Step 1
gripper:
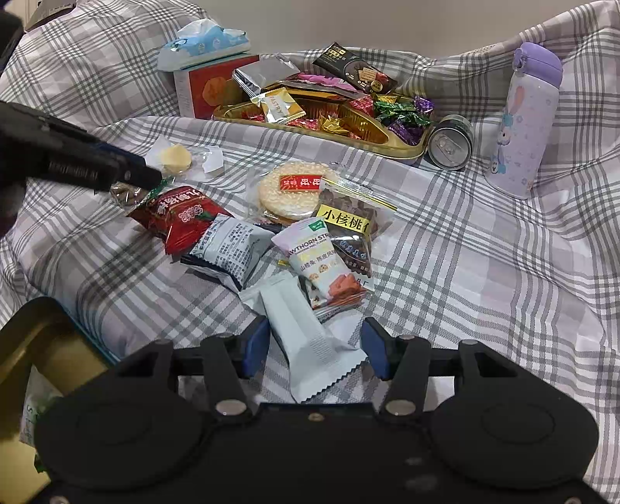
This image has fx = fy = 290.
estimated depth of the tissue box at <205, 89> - 15.2 inches
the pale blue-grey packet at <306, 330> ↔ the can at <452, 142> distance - 11.6 inches
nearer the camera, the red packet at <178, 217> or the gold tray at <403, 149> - the red packet
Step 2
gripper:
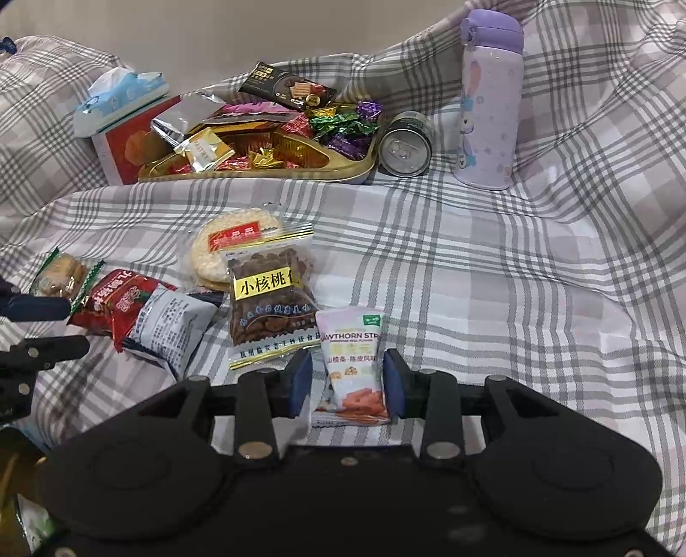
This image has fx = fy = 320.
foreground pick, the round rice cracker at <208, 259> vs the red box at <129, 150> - the round rice cracker
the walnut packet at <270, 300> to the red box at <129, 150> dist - 14.6 inches
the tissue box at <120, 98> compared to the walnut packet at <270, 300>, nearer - the walnut packet
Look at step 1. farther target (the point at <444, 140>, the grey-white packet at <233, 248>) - the point at <444, 140>
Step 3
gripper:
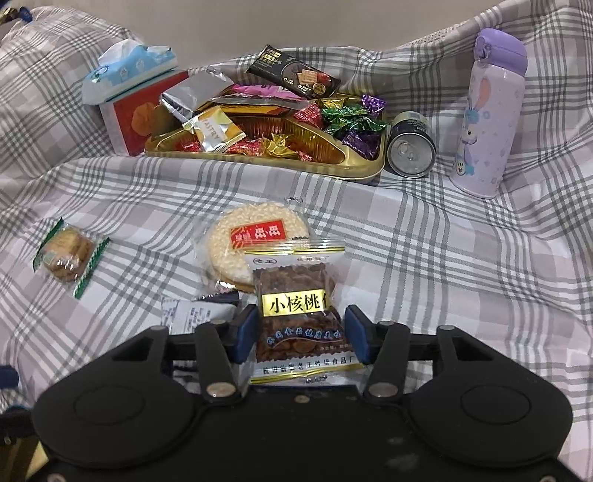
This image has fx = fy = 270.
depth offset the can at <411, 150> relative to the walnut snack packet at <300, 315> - 5.5 inches
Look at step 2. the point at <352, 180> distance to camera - 11.4 inches
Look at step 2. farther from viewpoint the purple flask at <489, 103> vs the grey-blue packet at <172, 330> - the purple flask
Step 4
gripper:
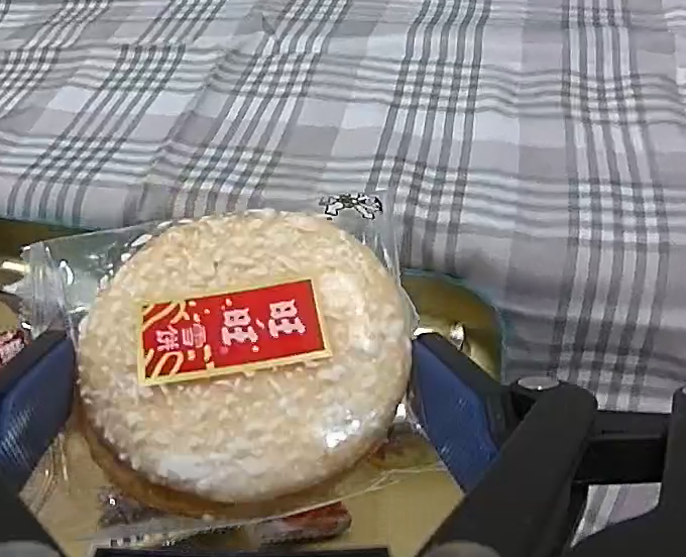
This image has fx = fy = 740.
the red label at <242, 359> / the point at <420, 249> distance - 8.9 inches
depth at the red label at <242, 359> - 5.3 inches
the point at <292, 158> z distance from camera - 15.6 inches
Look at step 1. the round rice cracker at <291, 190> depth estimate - 9.3 inches
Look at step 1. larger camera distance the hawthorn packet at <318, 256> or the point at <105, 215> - the point at <105, 215>
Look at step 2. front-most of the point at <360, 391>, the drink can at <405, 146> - the point at <360, 391>
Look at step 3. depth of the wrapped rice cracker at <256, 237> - 7.6 inches
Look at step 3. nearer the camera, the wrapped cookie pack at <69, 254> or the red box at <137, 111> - the wrapped cookie pack
